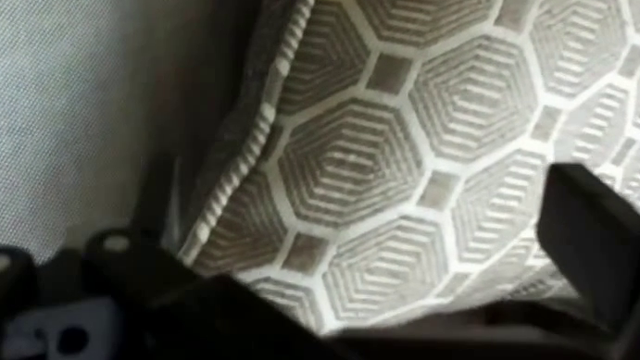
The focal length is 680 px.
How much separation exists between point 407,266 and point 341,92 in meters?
0.07

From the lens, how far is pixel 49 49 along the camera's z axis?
9.05 inches

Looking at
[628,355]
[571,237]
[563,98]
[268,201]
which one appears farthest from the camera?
[563,98]

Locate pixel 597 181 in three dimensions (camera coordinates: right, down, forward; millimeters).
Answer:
(57, 0, 153)

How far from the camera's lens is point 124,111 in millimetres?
258

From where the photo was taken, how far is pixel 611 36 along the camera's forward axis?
263 millimetres

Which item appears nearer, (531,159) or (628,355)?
(628,355)

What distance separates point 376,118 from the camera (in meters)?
0.23

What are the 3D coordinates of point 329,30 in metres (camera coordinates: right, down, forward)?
(0.003, -0.050, 0.227)

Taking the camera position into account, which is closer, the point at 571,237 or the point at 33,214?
the point at 571,237

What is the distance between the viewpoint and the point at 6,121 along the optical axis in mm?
221

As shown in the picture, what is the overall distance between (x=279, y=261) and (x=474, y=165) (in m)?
0.07

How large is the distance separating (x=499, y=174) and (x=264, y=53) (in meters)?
0.09

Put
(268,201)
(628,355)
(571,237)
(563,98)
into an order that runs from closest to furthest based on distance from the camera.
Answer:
(628,355)
(571,237)
(268,201)
(563,98)

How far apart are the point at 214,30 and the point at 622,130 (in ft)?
0.55

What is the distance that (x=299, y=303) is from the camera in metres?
0.23

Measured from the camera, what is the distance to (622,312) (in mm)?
141

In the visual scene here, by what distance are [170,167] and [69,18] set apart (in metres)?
0.07

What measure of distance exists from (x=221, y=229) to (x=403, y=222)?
2.39 inches

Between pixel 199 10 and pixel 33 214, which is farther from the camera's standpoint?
pixel 199 10

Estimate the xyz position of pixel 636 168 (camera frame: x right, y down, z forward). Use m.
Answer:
(0.126, -0.006, 0.297)

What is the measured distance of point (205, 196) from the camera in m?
0.23

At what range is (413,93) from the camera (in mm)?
226
